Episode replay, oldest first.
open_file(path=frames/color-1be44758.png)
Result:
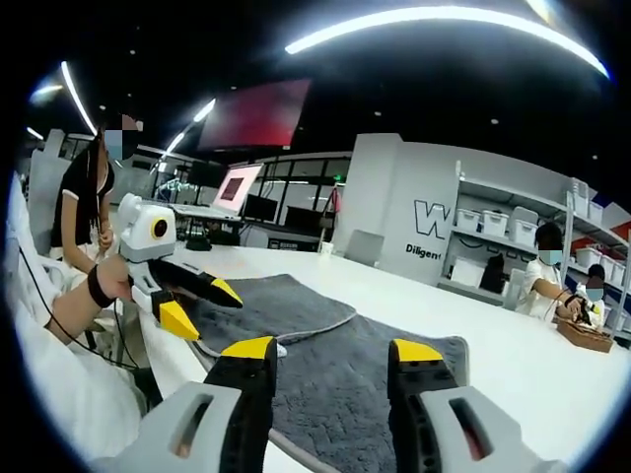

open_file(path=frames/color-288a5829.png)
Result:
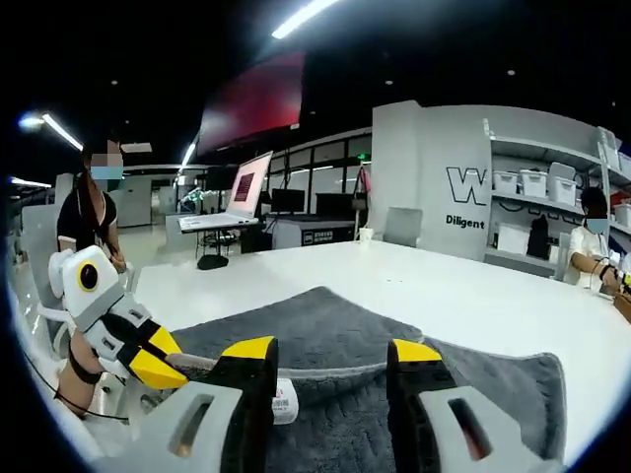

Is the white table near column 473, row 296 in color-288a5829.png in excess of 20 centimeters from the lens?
Yes.

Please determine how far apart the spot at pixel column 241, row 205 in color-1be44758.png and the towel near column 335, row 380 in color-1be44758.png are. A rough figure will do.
They're about 72 centimeters apart.

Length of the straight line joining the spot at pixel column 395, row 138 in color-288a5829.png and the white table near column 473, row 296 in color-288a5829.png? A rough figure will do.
Around 265 centimeters, point to point.

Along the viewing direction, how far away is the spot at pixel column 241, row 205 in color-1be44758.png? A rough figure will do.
Looks like 76 centimeters.

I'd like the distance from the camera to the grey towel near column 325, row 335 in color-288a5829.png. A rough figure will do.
The grey towel near column 325, row 335 in color-288a5829.png sits about 28 centimeters away.

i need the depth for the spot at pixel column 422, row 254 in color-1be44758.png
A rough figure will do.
Roughly 262 centimeters from the viewpoint.

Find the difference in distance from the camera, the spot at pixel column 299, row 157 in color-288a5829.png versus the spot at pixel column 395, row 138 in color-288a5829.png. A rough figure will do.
I'd say 232 centimeters.

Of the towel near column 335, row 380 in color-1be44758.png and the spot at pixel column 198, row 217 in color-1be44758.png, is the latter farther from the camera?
Yes.

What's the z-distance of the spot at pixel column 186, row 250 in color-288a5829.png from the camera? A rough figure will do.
Depth: 331 centimeters.

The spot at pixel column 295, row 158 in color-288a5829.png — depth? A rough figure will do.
488 centimeters.

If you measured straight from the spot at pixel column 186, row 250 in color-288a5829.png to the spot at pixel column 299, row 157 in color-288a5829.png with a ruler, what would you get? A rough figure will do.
Approximately 335 centimeters.

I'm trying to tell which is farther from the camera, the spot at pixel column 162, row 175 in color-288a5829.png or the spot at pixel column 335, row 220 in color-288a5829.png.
The spot at pixel column 162, row 175 in color-288a5829.png is further.

